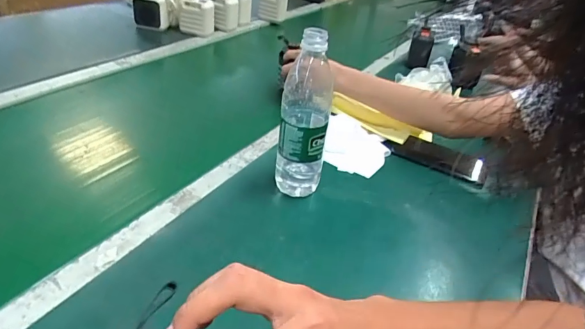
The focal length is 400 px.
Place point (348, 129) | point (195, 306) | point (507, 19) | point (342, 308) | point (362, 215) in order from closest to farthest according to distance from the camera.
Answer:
point (195, 306) → point (342, 308) → point (362, 215) → point (348, 129) → point (507, 19)

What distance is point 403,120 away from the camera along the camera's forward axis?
69.4cm

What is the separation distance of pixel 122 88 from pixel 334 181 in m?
0.557

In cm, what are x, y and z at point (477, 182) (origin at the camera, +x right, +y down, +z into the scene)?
(29.2, 2.9, 62.7)

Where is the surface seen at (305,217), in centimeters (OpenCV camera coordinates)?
(1.8, 7.1, 53.6)

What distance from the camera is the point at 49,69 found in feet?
3.287

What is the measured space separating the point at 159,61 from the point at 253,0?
0.432 metres

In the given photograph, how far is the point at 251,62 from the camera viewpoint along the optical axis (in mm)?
1018

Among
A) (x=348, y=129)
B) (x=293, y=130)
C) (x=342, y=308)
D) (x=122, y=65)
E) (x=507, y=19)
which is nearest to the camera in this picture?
(x=342, y=308)

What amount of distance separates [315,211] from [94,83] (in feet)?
1.854

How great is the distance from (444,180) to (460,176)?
0.028 m

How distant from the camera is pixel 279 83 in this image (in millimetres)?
863

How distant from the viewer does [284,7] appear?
1285 mm

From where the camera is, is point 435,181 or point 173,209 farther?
point 435,181

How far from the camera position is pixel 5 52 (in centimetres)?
95.3

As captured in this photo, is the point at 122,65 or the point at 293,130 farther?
the point at 122,65

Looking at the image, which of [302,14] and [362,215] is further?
[302,14]

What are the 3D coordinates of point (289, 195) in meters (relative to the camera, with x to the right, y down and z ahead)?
(-0.004, 0.044, 0.565)

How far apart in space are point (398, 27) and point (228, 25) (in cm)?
134.5

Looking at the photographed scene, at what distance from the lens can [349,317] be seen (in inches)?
10.51

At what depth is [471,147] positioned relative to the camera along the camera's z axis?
0.655 m

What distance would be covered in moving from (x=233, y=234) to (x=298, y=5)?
1.273 metres

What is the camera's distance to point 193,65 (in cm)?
95.0
